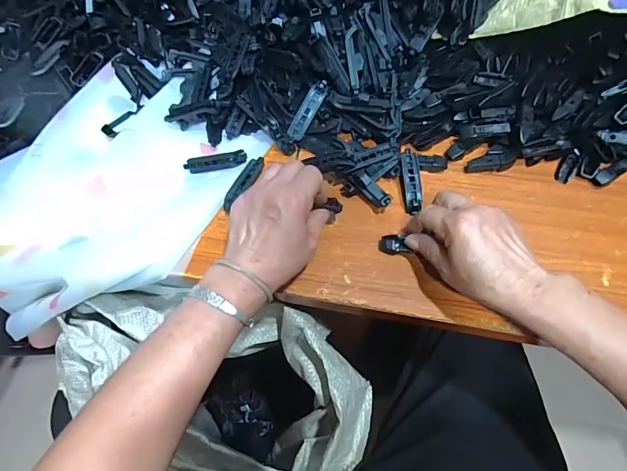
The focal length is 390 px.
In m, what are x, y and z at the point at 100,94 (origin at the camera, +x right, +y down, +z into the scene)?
(-0.268, -0.177, 0.485)

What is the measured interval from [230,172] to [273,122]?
0.077 meters

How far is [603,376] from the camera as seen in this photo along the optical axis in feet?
0.907

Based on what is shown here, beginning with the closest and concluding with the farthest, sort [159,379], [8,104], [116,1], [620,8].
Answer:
[159,379]
[620,8]
[8,104]
[116,1]

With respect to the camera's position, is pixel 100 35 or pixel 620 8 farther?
pixel 100 35

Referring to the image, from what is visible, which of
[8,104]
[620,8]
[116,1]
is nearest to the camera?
[620,8]

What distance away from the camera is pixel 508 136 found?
44.1 cm

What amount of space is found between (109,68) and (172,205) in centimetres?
21.4

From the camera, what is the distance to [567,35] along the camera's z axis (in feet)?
1.402

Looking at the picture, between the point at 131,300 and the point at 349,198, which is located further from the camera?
the point at 131,300

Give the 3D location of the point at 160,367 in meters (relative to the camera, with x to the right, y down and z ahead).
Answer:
(-0.110, 0.095, 0.279)

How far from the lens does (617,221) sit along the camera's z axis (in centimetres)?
40.6

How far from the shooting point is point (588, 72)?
0.431 meters

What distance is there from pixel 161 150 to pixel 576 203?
479mm

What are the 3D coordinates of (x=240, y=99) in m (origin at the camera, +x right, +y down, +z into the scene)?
(-0.088, -0.164, 0.467)

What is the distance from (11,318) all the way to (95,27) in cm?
38.3

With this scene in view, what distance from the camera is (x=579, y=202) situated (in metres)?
0.422

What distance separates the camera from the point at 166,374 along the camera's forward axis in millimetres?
277

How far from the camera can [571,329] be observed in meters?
0.280

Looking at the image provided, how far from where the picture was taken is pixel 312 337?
41.0cm

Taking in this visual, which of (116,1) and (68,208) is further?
(116,1)

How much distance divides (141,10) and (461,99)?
1.477 ft

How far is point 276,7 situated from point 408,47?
16.6 cm
